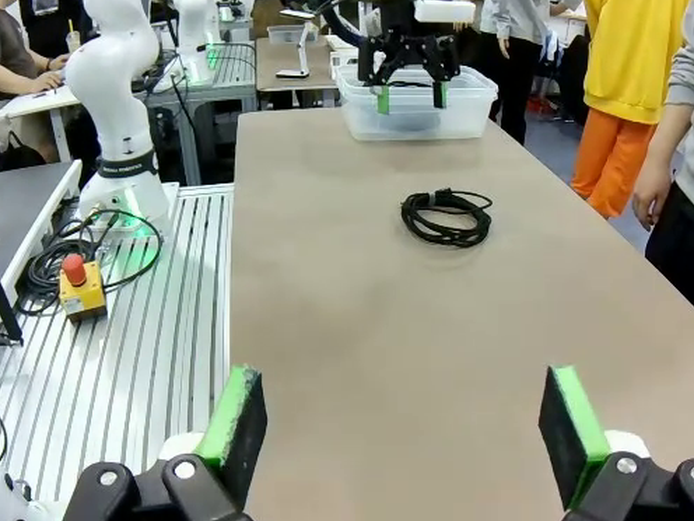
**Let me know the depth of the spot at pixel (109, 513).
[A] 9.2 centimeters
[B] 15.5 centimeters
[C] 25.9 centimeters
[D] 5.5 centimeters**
[A]

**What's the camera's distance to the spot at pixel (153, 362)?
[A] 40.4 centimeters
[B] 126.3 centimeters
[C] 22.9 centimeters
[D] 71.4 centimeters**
[D]

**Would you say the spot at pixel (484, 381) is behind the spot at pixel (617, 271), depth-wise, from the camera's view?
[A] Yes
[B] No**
[B]

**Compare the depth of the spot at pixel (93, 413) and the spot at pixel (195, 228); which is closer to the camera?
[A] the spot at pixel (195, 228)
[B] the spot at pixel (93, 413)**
[B]

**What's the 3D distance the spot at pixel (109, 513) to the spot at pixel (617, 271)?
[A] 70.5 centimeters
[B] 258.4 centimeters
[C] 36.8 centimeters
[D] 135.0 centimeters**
[A]

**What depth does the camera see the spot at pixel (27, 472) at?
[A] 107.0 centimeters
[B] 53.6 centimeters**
[B]

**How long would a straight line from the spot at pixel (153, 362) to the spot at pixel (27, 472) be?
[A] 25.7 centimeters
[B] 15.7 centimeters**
[A]

